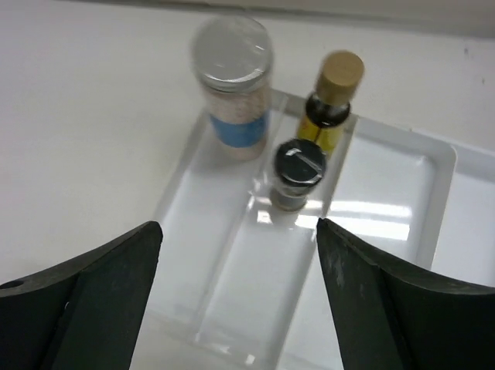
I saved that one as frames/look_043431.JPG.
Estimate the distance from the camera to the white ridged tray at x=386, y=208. Its depth is about 12.8 in.
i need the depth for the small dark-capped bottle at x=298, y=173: Close to 9.0 in.
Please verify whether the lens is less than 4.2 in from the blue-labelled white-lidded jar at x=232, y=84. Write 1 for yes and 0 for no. 0
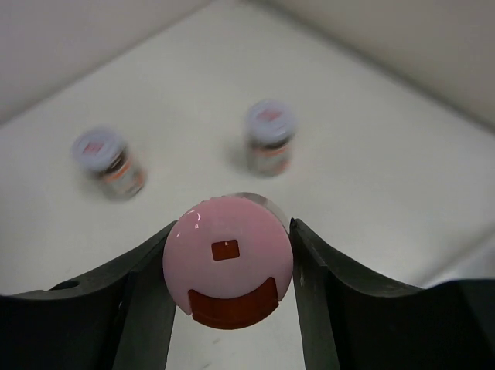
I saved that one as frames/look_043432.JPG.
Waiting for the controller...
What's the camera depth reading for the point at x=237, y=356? Its depth is about 13.1 in.
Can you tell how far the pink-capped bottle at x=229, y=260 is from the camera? Roughly 4.2 in from the viewpoint.
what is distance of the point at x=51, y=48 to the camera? The point at x=51, y=48 sits about 20.9 in away.
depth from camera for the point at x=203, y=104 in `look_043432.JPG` Somewhere near 19.8 in.
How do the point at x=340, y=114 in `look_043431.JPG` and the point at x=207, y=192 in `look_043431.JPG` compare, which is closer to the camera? The point at x=340, y=114 in `look_043431.JPG`, I think.
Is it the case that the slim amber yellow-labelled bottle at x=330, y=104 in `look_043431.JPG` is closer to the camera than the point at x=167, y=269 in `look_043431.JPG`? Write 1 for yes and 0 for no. 1
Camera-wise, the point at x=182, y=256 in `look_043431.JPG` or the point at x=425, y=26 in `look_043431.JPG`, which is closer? Should be the point at x=182, y=256 in `look_043431.JPG`.
